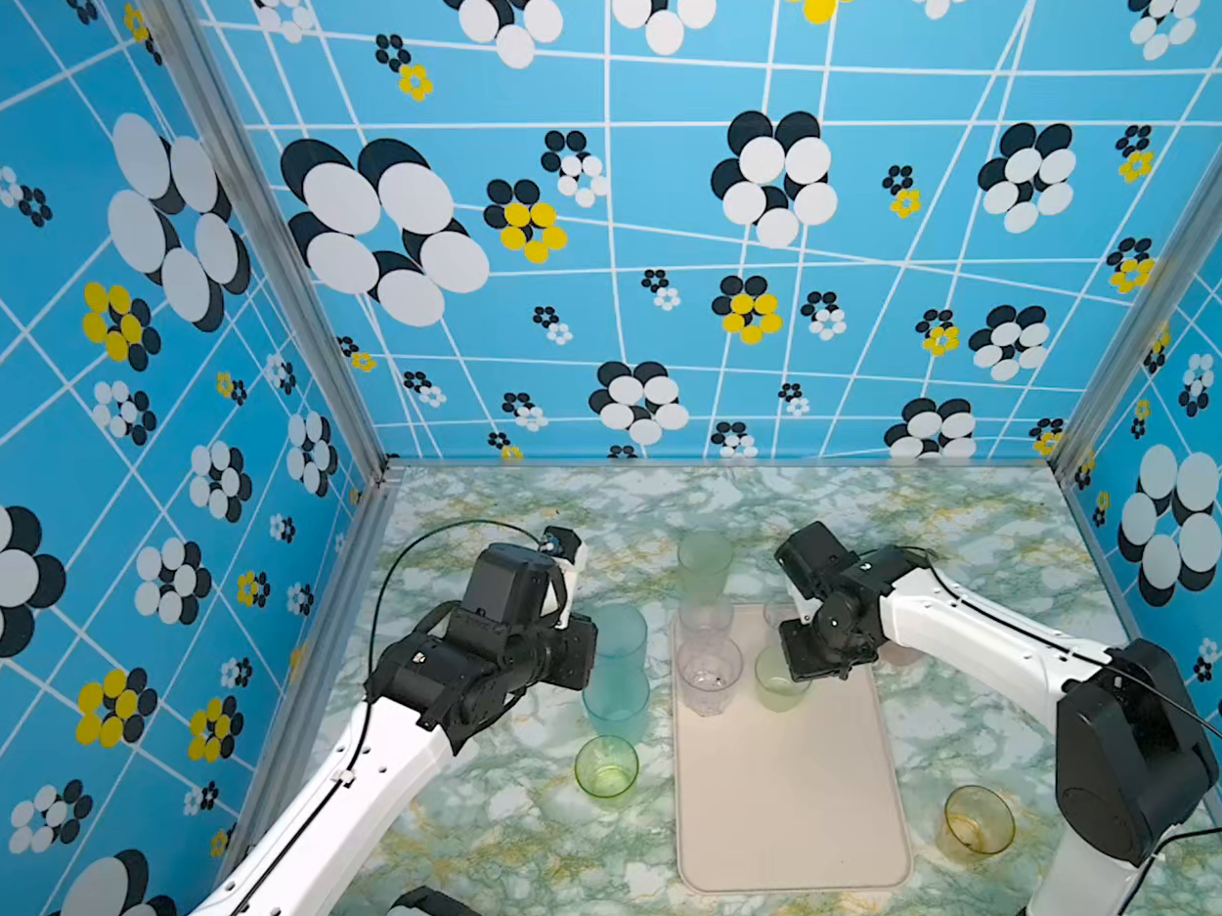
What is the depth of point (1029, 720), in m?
0.93
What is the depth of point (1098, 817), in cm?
49.5
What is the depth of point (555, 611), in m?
0.62
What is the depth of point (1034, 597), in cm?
105.5
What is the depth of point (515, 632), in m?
0.59
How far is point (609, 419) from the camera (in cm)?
120.3
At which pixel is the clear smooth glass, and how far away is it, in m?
(709, 666), 0.957 m
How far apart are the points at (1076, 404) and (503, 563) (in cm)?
102.4
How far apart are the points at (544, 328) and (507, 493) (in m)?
0.28
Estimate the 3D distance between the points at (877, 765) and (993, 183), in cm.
75.1
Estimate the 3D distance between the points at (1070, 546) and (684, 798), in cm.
71.5
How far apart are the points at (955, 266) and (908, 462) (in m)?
0.37
